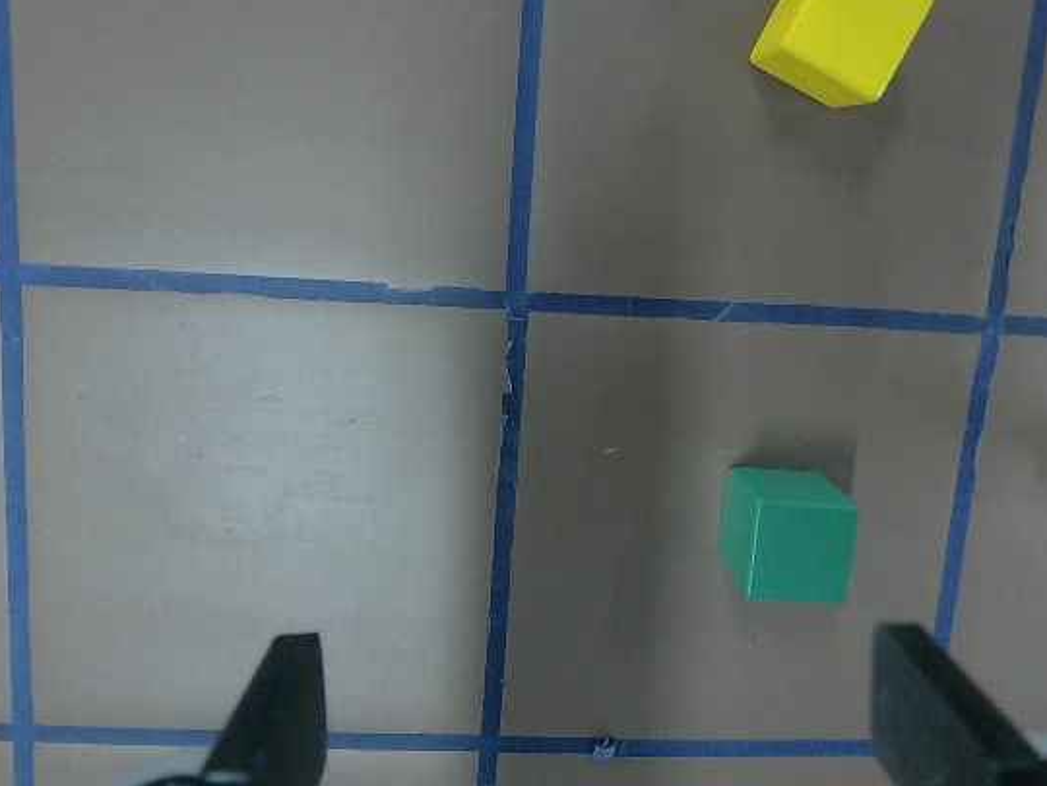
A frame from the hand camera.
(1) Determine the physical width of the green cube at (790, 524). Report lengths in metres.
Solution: 0.06m.
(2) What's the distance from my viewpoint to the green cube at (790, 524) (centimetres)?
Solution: 41cm.
